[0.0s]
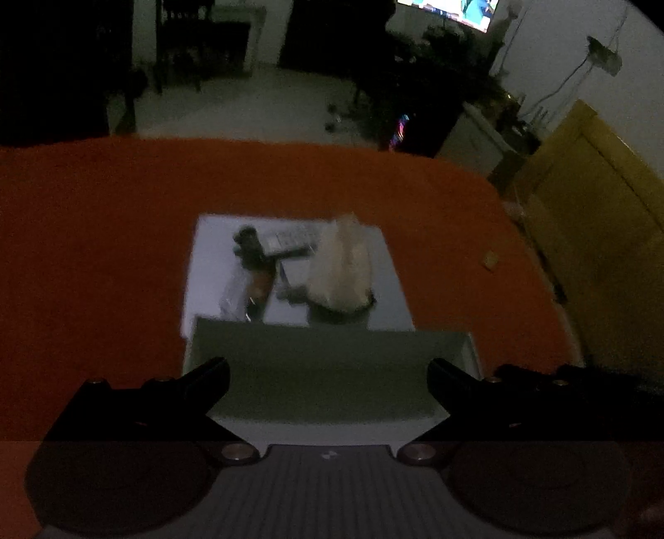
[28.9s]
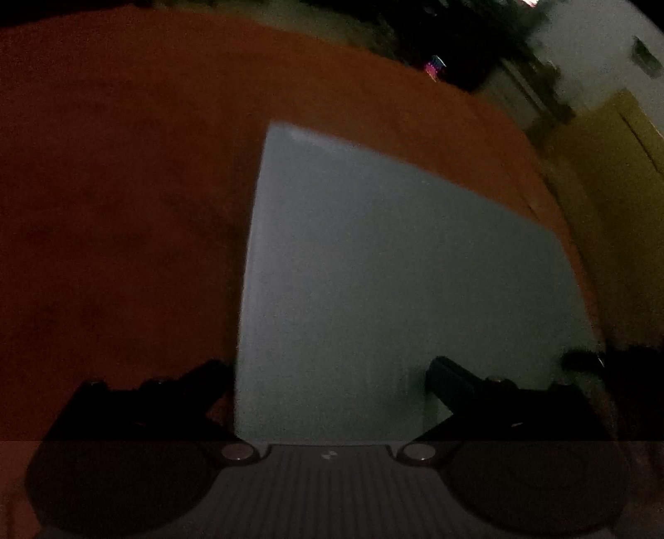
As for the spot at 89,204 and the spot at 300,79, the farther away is the spot at 300,79.
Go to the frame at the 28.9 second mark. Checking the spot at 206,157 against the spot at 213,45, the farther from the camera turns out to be the spot at 213,45.
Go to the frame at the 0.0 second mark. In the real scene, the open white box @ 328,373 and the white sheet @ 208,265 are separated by 10.5 inches, point to point.
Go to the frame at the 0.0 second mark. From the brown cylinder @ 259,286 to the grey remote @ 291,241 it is 4.2 inches.
